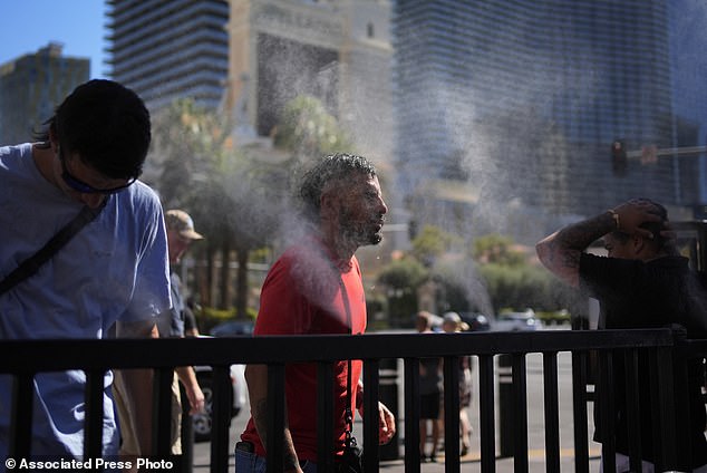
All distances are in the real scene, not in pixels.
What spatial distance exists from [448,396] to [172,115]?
8.57 meters

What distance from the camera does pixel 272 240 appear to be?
4.64m

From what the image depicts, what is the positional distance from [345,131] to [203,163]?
346 inches

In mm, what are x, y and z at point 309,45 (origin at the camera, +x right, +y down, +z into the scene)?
(-236, -1024, 4090)

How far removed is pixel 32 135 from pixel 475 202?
10.2ft

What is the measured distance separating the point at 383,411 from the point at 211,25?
188 inches

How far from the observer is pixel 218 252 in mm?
27719

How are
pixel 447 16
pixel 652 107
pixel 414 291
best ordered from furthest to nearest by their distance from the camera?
1. pixel 414 291
2. pixel 447 16
3. pixel 652 107

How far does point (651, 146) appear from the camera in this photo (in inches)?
158

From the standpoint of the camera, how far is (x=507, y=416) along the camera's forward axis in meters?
7.80

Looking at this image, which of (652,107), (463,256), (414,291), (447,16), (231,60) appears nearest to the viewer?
(652,107)

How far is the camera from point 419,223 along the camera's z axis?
675cm

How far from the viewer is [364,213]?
249 cm

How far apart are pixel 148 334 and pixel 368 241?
752mm

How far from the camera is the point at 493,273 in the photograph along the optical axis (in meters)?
13.9

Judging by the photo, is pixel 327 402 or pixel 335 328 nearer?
pixel 327 402

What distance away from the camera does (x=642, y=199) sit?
317cm

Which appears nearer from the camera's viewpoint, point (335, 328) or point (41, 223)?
point (41, 223)

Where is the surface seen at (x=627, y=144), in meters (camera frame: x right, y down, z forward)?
(1.53, -0.51, 4.27)

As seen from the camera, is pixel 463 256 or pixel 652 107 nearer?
pixel 652 107

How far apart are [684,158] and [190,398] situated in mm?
3024

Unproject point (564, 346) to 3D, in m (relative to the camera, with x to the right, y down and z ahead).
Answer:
(0.61, 0.32, 2.21)

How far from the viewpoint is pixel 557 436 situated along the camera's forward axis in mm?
2352
